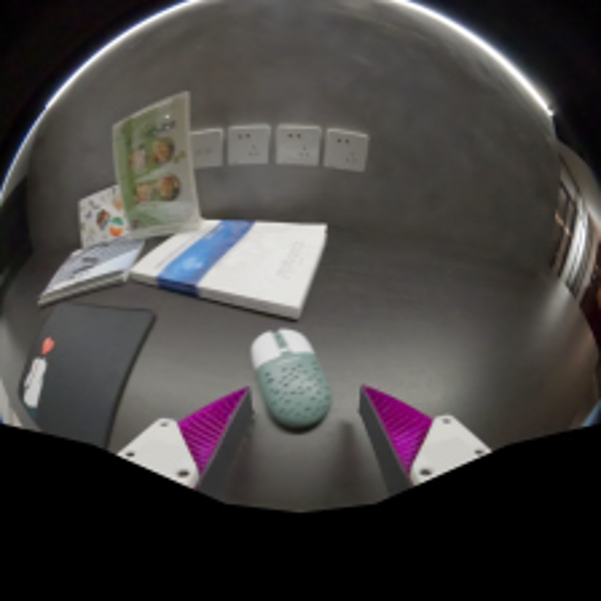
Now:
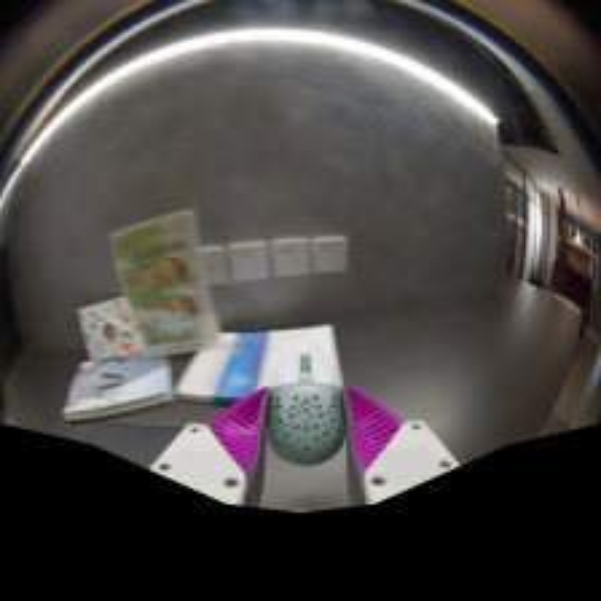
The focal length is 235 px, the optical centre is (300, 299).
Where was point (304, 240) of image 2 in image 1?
[316, 128]
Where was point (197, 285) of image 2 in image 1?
[182, 163]
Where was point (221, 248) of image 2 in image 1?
[220, 130]
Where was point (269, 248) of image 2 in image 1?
[273, 132]
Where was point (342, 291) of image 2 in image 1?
[355, 195]
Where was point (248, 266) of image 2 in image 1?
[246, 150]
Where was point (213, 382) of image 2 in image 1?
[166, 263]
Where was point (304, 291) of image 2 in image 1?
[309, 185]
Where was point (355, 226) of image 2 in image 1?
[381, 127]
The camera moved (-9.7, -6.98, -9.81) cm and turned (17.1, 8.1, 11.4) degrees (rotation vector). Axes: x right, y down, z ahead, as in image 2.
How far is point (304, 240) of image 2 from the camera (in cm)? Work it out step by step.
Match in image 1: (316, 128)
Lens distortion: too large to triangulate
Estimated depth ≈ 56.7 cm
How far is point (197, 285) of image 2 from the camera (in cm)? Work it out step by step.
Match in image 1: (182, 163)
Lens distortion: too large to triangulate
Estimated depth ≈ 46.9 cm
